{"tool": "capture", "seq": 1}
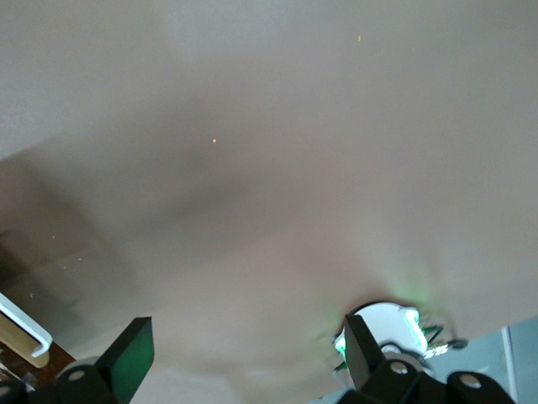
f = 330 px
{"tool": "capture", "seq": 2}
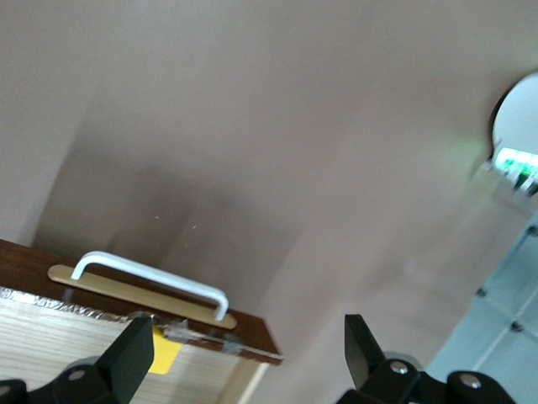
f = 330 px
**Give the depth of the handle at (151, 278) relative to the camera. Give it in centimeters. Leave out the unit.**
33.4

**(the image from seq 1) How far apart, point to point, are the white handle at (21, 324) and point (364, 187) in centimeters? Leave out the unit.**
53.2

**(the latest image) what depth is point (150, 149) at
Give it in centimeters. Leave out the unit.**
42.9

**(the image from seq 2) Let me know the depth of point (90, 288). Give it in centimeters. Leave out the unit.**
31.1

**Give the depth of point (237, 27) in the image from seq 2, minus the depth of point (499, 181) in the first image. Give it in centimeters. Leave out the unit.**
-16.7

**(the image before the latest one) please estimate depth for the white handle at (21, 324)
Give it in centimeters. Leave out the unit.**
41.8

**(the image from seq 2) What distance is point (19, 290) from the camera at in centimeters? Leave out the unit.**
27.0

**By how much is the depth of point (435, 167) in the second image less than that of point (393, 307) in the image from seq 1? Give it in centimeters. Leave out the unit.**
11.9

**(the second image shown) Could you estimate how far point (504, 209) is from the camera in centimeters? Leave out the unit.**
63.8

